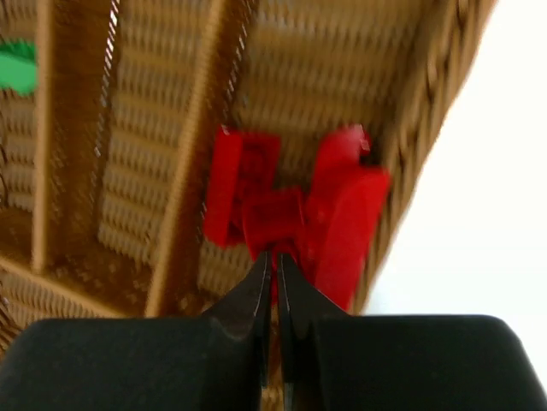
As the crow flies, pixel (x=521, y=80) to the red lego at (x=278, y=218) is 14.1 cm.
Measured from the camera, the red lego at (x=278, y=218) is 17.3 cm away.
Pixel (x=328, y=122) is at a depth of 18.9 cm.
